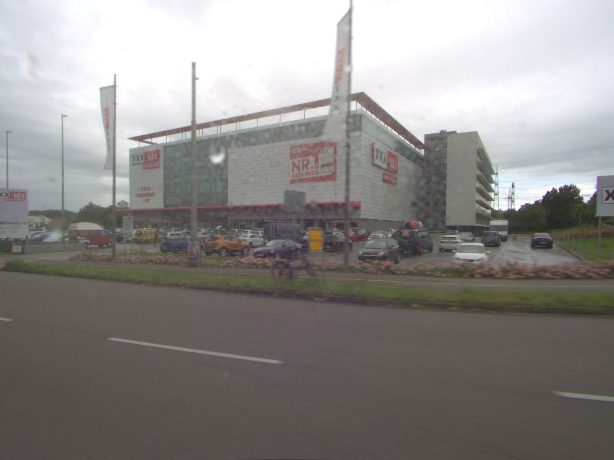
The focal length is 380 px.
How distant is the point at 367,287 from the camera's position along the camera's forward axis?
1040 cm

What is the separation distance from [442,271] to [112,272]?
1308 cm

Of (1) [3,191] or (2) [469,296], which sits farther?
(1) [3,191]

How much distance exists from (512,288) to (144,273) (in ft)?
42.0

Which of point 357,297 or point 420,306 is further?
point 357,297

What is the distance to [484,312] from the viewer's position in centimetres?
846

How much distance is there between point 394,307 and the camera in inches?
352

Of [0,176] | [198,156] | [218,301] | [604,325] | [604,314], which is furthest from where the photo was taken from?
[0,176]

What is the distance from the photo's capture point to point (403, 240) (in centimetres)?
3119

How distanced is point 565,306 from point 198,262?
607 inches

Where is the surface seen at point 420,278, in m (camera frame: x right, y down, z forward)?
(3.88, 1.61, 13.19)

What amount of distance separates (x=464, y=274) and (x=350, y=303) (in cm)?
583

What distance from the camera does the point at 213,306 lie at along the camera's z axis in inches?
345

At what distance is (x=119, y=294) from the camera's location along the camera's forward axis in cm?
1053

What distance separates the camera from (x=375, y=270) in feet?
47.5

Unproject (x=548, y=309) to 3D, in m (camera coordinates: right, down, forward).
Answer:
(4.99, 1.59, 8.13)

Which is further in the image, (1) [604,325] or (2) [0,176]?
(2) [0,176]

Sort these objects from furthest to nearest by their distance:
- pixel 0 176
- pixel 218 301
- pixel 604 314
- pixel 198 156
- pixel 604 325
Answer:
1. pixel 0 176
2. pixel 198 156
3. pixel 218 301
4. pixel 604 314
5. pixel 604 325

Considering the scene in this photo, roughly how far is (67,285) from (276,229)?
2426 cm

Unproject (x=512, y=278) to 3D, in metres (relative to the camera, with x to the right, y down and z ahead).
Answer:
(6.58, 1.52, 12.54)

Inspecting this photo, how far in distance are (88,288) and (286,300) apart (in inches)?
270

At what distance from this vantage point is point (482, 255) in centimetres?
2031

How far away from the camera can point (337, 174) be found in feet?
263
